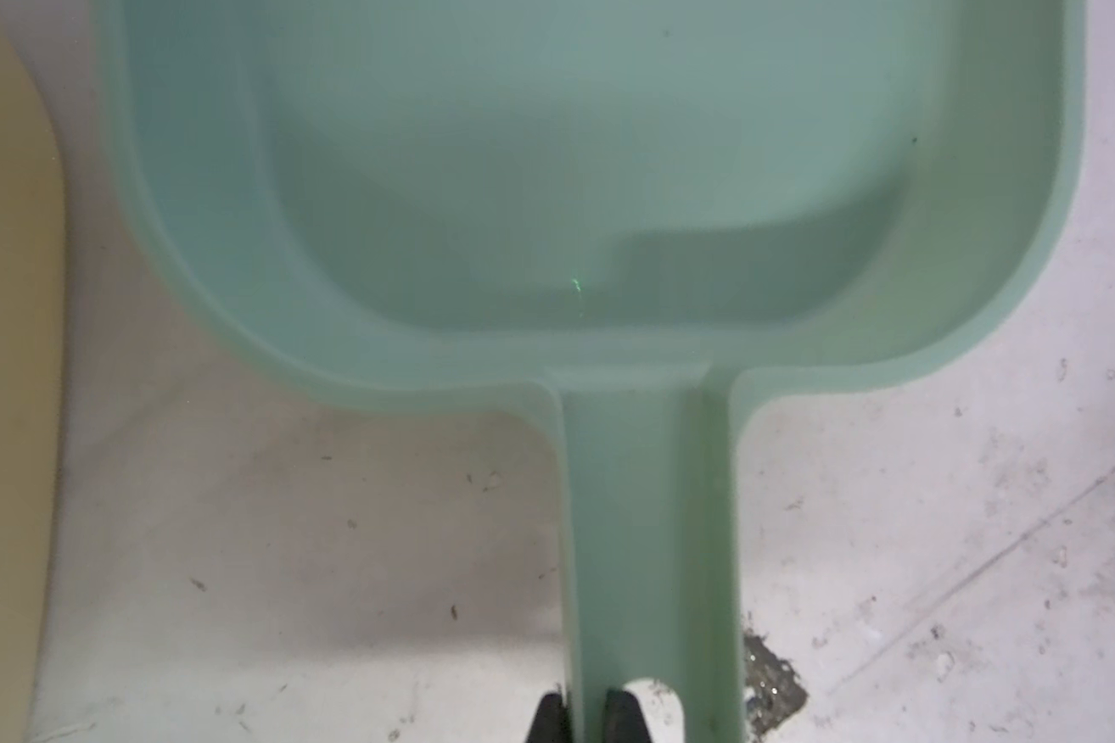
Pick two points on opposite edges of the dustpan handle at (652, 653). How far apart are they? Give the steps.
Real size ~ 2.6 cm
Edge pixels: (570, 657), (739, 650)
Size in pixels = sqrt((739 - 570)**2 + (657 - 650)**2) = 169 px
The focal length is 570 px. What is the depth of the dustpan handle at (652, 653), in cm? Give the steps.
Distance = focal length * real size / size in pixels = 570 * 2.6 / 169 = 8.8 cm
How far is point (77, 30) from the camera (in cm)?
10.8
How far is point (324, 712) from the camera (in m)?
0.116
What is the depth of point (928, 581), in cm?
12.2
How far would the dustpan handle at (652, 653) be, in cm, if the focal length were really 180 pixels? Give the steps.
Distance = focal length * real size / size in pixels = 180 * 2.6 / 169 = 2.8 cm
